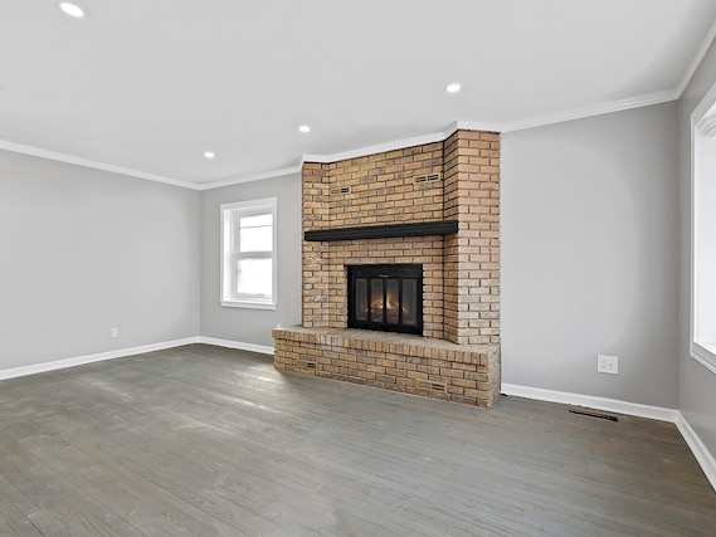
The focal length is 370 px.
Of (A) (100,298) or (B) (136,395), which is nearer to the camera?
(B) (136,395)

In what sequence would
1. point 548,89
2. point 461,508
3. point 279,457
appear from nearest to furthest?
1. point 461,508
2. point 279,457
3. point 548,89

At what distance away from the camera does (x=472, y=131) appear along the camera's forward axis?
3525mm

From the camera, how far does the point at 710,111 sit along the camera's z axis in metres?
2.27

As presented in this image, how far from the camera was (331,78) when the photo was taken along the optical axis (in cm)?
265

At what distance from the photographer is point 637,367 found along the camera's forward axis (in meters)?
3.04

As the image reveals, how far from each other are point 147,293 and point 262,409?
308cm

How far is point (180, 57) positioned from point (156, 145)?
6.36 ft

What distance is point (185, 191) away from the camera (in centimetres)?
560

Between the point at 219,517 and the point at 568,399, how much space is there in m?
2.89

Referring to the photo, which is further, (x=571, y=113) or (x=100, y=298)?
(x=100, y=298)

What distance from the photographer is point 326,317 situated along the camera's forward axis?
4.46 metres

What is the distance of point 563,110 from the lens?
3.21 metres

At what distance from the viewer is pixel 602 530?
171 centimetres

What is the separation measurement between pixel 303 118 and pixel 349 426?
8.66 feet

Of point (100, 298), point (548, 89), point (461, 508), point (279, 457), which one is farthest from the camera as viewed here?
point (100, 298)

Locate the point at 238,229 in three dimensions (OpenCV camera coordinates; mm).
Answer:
(-1838, -597, 5612)

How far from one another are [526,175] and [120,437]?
12.7 feet

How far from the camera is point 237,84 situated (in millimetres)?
2707

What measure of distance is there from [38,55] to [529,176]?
379 cm

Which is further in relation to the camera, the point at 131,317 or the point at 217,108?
the point at 131,317

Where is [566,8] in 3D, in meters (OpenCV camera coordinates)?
(1.08, -1.35, 1.98)

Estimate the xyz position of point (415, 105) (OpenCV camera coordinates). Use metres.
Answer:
(0.47, -1.36, 3.11)
